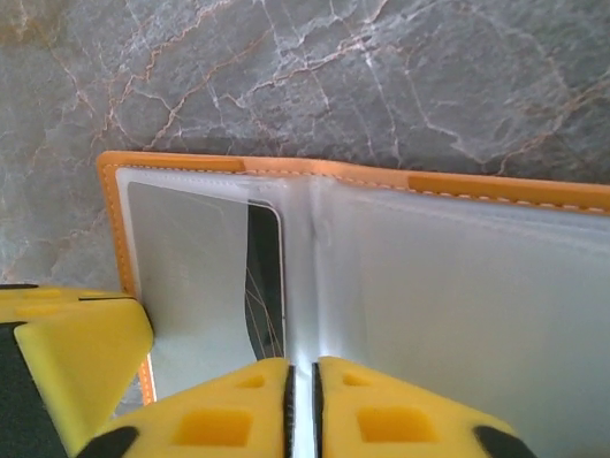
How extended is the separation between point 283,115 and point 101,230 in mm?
91

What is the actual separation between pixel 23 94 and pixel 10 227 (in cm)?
6.8

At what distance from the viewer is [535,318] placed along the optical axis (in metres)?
0.078

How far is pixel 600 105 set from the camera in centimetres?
6.7

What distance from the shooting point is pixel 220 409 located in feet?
0.233

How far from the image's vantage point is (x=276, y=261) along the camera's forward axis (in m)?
0.109

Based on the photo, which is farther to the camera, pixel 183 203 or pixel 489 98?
pixel 183 203

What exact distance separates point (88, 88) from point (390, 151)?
10.3 cm

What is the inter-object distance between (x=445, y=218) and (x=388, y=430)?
38mm

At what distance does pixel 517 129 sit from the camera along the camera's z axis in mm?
74

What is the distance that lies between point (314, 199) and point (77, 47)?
0.311 ft

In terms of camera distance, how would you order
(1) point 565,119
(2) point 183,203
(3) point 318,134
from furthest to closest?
(2) point 183,203 > (3) point 318,134 > (1) point 565,119

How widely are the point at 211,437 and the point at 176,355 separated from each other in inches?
3.11

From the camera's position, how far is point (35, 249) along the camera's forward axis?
0.191 meters

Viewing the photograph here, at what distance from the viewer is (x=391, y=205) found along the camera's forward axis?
0.089 metres

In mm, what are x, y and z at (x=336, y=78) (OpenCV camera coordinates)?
(6, -30, 90)

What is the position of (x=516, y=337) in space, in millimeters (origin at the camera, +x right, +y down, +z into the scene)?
(38, 19, 81)

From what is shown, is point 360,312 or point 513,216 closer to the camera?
point 513,216

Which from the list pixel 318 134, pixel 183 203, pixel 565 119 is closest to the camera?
pixel 565 119

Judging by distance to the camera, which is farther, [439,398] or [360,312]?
[360,312]

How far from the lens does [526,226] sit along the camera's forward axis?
0.249 feet

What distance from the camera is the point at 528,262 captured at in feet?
0.252

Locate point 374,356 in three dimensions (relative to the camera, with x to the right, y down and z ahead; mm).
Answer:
(15, 28, 101)
